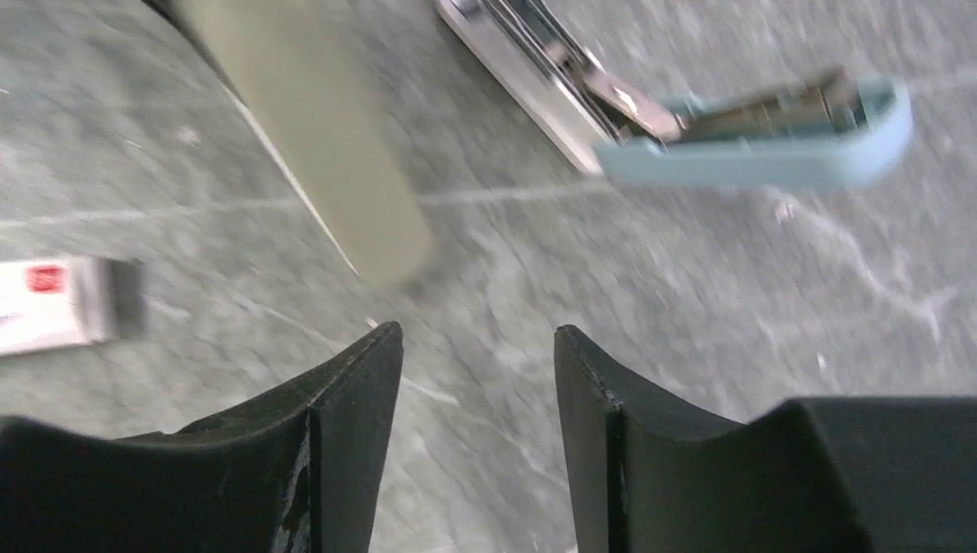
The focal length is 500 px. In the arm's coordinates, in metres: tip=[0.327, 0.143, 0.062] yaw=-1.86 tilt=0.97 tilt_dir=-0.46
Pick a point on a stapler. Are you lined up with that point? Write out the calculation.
Stapler: pixel (819, 133)
Where the gripper would land if lowered straight down: (451, 330)
Offset right in the image ≈ 0.080 m
Offset up in the image ≈ 0.053 m
Image right, in the arm's axes = (cos(yaw), sin(yaw)) = (cos(-1.86), sin(-1.86)) = (-0.285, -0.958)
Image up, in the arm's axes = (-sin(yaw), cos(yaw)) = (0.958, -0.285)
Move = offset right · image right + offset up · image up = 0.080 · (-0.285, -0.958) + 0.053 · (0.958, -0.285) = (0.028, -0.092) m
Target = tip + move = (0.327, 0.143) + (0.028, -0.092) = (0.355, 0.051) m
Length of the move = √(0.028² + (-0.092)²) = 0.096 m
Lined up (within 0.02 m)? 0.096 ≥ 0.02, so no
